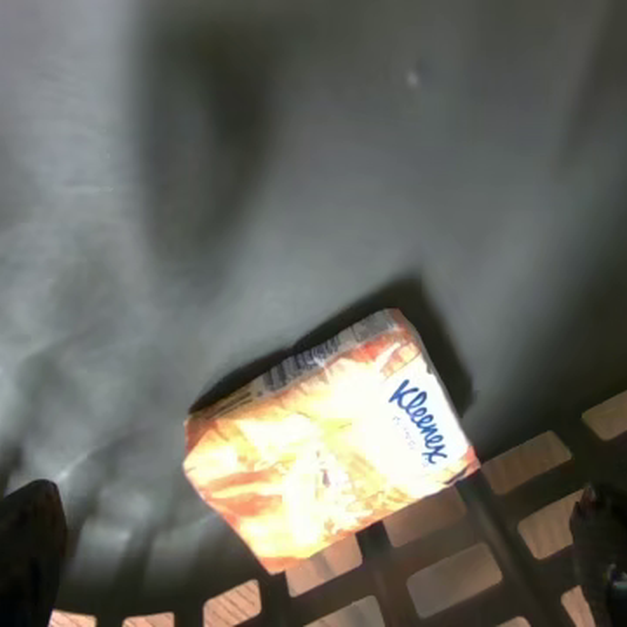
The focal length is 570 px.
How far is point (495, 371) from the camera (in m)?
0.19
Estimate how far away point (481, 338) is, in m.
0.18
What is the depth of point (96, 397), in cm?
16.9
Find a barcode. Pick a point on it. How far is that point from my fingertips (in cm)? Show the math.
Where the fingertips would meet: at (308, 514), depth ~ 9.5 cm
Barcode: at (312, 357), depth ~ 16.4 cm
Forward = object depth - fingertip depth = 16.4 - 9.5 = 6.9 cm
Right of the fingertips ~ 0.0 cm
Down from the fingertips ~ -2.1 cm
Total distance = sqrt(forward**2 + right**2 + down**2) = sqrt(6.9**2 + 0.0**2 + (-2.1)**2) = 7.2 cm
